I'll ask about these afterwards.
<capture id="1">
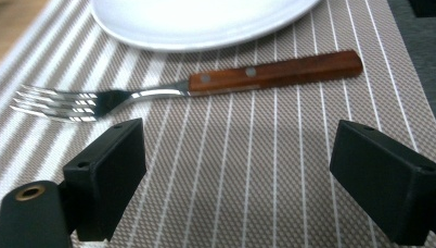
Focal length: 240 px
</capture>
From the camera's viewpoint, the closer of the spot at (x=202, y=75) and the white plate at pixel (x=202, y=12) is the spot at (x=202, y=75).
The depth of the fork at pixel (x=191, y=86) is 13.8 centimetres.
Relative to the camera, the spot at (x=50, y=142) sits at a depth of 14.4 centimetres.
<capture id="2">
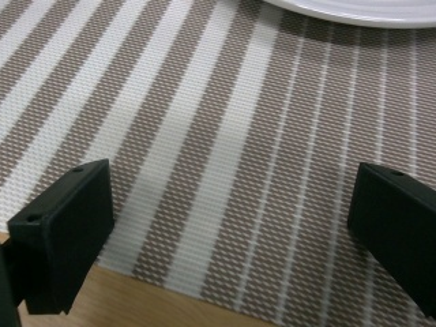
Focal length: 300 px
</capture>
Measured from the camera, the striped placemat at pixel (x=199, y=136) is 11.6 centimetres away.
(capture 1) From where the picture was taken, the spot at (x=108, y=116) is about 14.7 centimetres away.
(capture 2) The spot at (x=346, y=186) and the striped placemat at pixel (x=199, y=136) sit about 5.7 centimetres from each other.
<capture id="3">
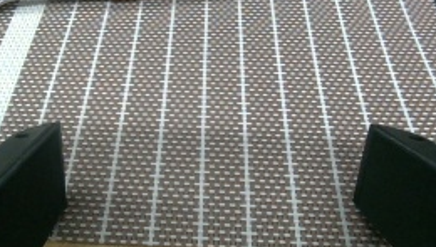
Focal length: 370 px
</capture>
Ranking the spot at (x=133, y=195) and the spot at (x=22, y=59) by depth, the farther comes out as the spot at (x=22, y=59).
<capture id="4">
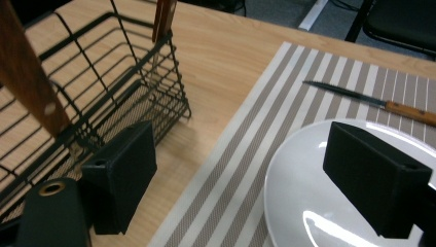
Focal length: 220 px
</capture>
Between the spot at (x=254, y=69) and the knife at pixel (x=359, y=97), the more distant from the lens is the spot at (x=254, y=69).
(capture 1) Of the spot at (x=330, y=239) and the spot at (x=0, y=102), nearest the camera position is the spot at (x=330, y=239).
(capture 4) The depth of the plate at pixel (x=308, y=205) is 22.1 centimetres.
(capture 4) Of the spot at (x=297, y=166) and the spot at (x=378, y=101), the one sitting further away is the spot at (x=378, y=101).
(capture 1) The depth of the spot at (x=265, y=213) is 10.6 centimetres.
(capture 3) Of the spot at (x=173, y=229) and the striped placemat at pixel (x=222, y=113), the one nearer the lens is the spot at (x=173, y=229).
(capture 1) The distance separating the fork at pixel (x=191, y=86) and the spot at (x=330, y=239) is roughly 10.1 centimetres.
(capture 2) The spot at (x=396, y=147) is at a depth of 11.8 centimetres.
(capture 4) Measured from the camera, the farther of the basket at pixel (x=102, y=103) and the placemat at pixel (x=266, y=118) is the placemat.
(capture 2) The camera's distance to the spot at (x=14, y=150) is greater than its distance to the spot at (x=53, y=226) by 5.0 centimetres.
